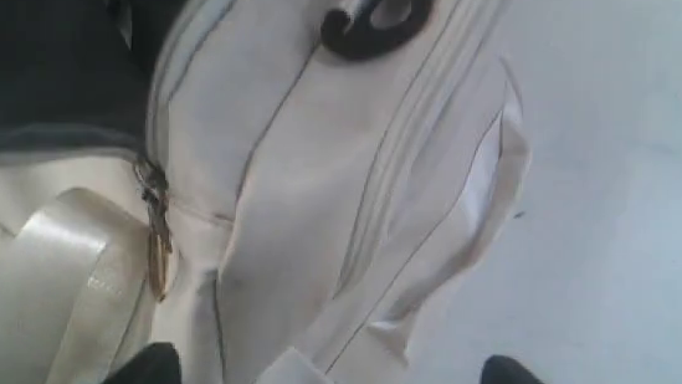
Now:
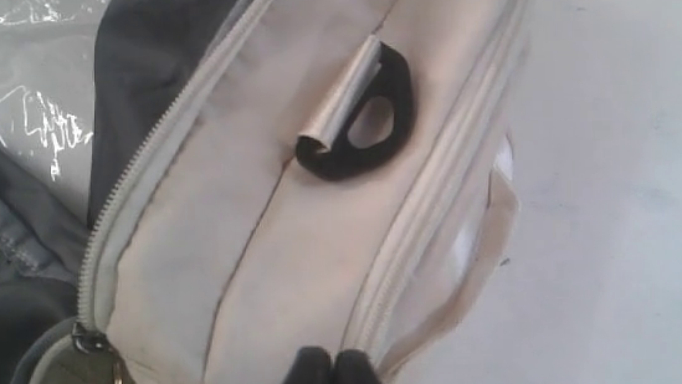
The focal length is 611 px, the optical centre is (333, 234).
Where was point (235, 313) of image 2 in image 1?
[266, 160]
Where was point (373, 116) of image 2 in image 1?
[392, 4]
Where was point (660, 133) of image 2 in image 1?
[665, 97]
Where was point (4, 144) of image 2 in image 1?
hidden
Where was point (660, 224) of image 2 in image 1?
[669, 180]
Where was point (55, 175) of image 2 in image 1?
hidden
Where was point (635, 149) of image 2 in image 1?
[641, 112]
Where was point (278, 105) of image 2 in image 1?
out of view
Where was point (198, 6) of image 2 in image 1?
out of view
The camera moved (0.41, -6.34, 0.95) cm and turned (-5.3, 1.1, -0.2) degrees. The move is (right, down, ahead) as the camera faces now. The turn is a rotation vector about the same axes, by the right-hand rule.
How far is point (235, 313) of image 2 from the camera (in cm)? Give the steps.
Match in image 1: (266, 160)
Lens distortion: small
With the camera's turn undone = (266, 160) rotated by (5.3, -1.1, 0.2) degrees = (253, 101)
Disparity in y = 101 - 313 = -212 px
Pixels from centre = 101 - 234 = -133 px
Depth = (focal length * move down - pixels from centre * move ahead) / disparity = (611 * (-6.34) - (-133) * 0.95) / (-212) = (-3873.74 - (-126.35)) / (-212) = -3747.39 / (-212) = 17.7 cm
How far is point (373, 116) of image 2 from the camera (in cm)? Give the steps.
Match in image 1: (392, 4)
Lens distortion: small
With the camera's turn undone = (392, 4) rotated by (5.3, -1.1, 0.2) degrees = (383, -62)
Disparity in y = -62 - 116 = -178 px
Pixels from centre = -62 - 234 = -296 px
Depth = (focal length * move down - pixels from centre * move ahead) / disparity = (611 * (-6.34) - (-296) * 0.95) / (-178) = (-3873.74 - (-281.2)) / (-178) = -3592.54 / (-178) = 20.2 cm
